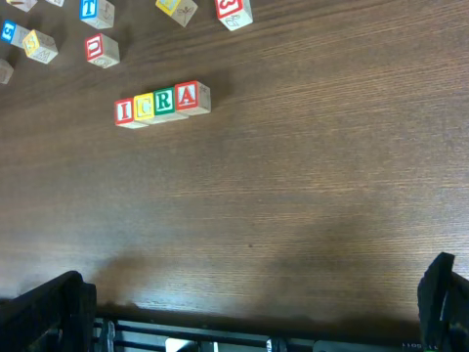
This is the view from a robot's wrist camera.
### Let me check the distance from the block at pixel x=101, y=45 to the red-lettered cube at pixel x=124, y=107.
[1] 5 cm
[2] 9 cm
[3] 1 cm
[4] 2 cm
2

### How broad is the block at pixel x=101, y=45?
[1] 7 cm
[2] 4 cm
2

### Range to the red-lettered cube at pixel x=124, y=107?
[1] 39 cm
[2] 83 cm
1

